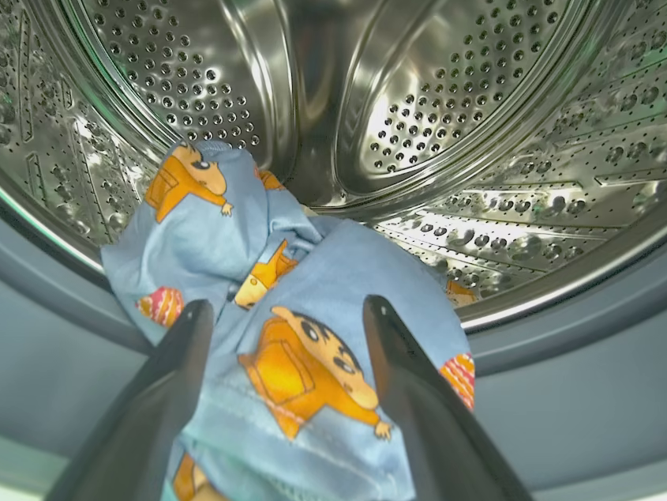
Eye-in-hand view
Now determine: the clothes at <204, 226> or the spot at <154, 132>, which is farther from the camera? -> The spot at <154, 132>
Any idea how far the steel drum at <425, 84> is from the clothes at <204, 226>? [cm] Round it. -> 31 cm
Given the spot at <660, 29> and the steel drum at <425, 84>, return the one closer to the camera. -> The spot at <660, 29>
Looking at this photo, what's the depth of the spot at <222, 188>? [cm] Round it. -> 18 cm
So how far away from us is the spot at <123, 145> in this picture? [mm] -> 351 mm
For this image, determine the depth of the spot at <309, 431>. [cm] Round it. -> 12 cm
